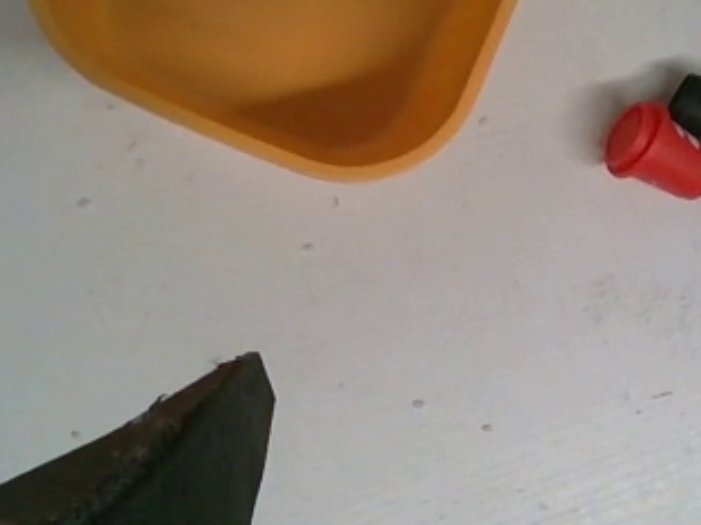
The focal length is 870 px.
Prompt: Where along the depth axis is the surface at (388,67), counting from the camera (mm)? No need to be exact.
Response: 369 mm.

Prompt: In this picture, how far from the camera is the surface at (16,256) (mm)? No need to be exact.
Response: 361 mm.

Prompt: how far away is the surface at (332,459) from the camera in this shot
Give it in mm. No need to be exact.
Response: 374 mm.

Prompt: Which is nearer to the camera, would you say: the surface at (450,85) or the surface at (619,461)?
Response: The surface at (450,85).

Prompt: In this picture, how far from the camera is the surface at (635,334) (mm)? No need to be exact.
Response: 385 mm.

